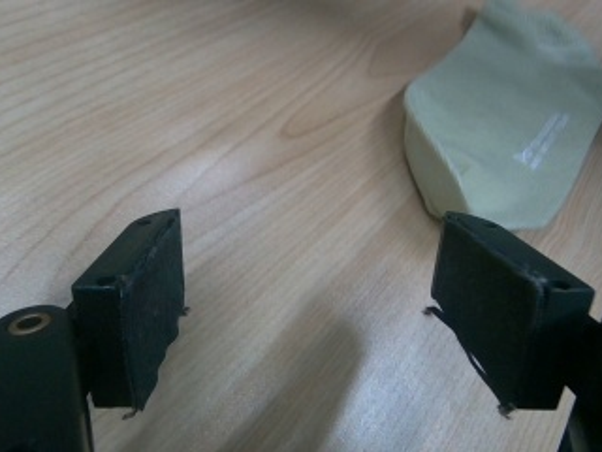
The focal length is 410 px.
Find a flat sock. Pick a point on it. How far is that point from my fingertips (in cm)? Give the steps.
Where the fingertips would meet: at (307, 253), depth ~ 11.4 cm
Flat sock: at (514, 142), depth ~ 17.6 cm
Forward = object depth - fingertip depth = 17.6 - 11.4 = 6.2 cm
Right of the fingertips ~ 9.5 cm
Down from the fingertips ~ -4.4 cm
Distance = sqrt(forward**2 + right**2 + down**2) = sqrt(6.2**2 + 9.5**2 + (-4.4)**2) = 12.2 cm
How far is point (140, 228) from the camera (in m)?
0.08
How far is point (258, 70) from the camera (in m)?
0.16
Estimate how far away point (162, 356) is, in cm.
8.0
